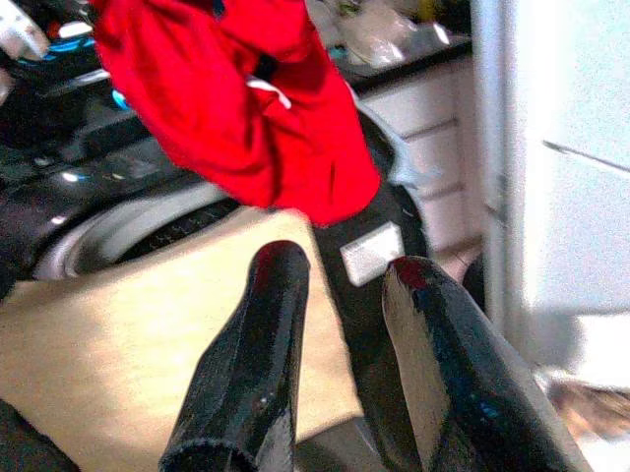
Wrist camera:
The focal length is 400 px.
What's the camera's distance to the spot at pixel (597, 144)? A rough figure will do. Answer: About 26 cm
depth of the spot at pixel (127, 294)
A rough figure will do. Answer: About 37 cm
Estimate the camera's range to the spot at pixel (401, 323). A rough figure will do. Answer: About 9 cm
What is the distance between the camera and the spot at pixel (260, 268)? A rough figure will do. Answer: About 8 cm
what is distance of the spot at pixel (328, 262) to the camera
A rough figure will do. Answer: About 39 cm
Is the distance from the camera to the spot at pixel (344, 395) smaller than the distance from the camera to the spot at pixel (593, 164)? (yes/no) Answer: No
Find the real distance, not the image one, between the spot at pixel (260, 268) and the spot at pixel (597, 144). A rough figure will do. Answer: About 27 cm
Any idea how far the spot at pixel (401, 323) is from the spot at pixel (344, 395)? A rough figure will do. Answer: About 42 cm
